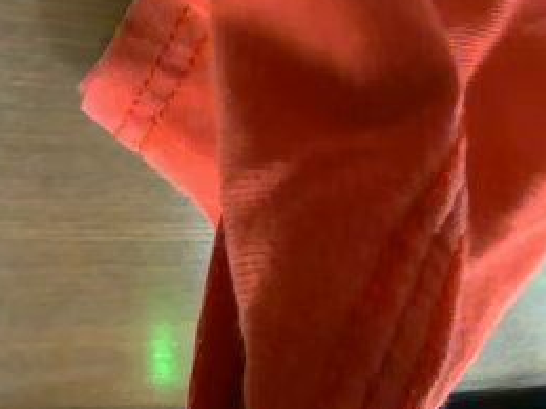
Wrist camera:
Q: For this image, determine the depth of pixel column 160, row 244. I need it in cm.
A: 20.1
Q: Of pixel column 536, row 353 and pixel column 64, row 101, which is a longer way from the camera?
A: pixel column 536, row 353
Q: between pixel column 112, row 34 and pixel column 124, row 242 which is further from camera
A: pixel column 124, row 242
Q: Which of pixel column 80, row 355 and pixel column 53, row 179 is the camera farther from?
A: pixel column 80, row 355
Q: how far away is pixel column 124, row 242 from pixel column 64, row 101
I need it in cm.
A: 5.7
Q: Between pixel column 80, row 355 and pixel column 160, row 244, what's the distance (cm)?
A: 6.8
